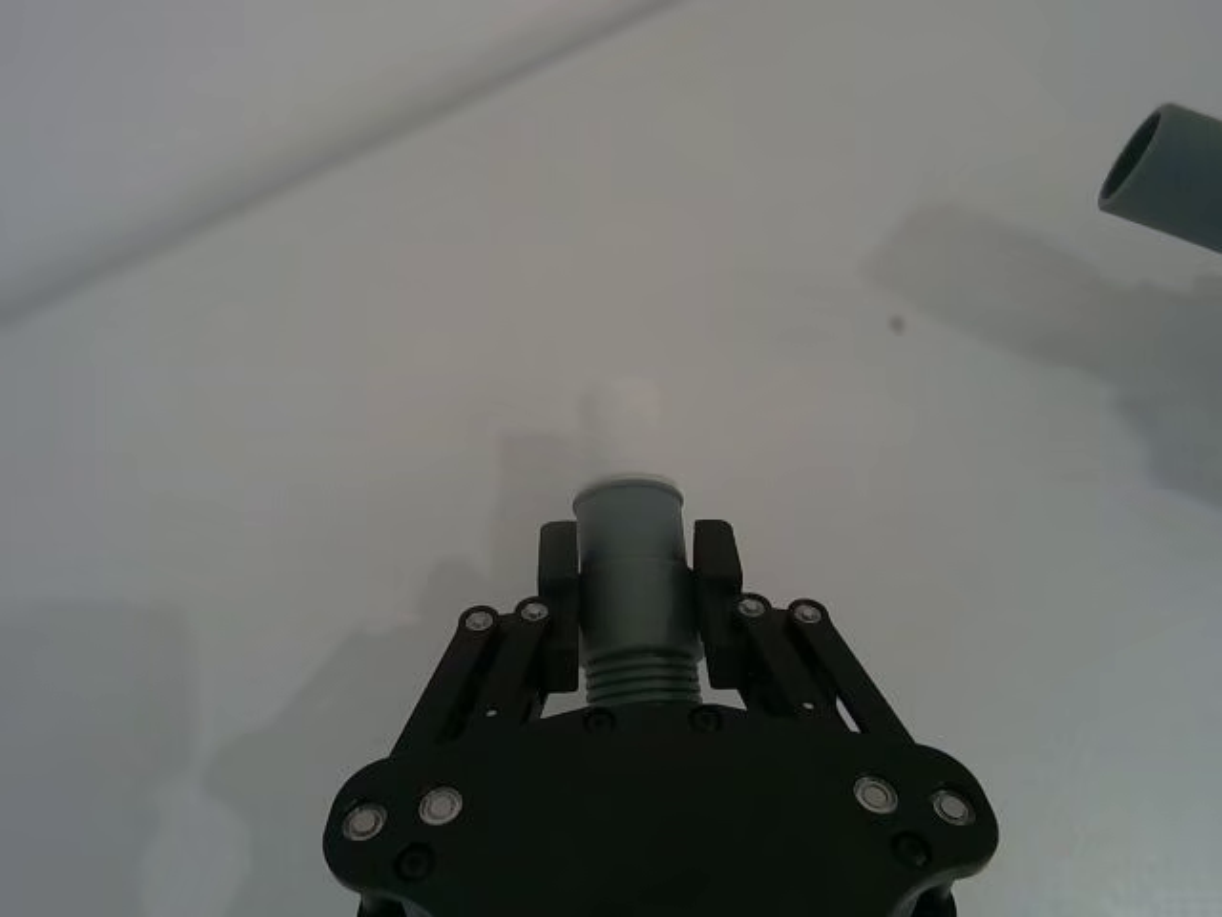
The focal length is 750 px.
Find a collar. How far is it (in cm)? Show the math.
Pixel: (631, 526)
Edges: (581, 593), (687, 586)
Size in pixels = √((687 − 581)² + (593 − 586)²) = 106 px
Physical size ≈ 2.3 cm
Depth = focal length × physical size ÷ size in pixels = 750 × 2.3 ÷ 106 = 16.3 cm
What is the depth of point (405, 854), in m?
0.096
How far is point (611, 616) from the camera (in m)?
0.155
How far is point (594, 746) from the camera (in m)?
0.107
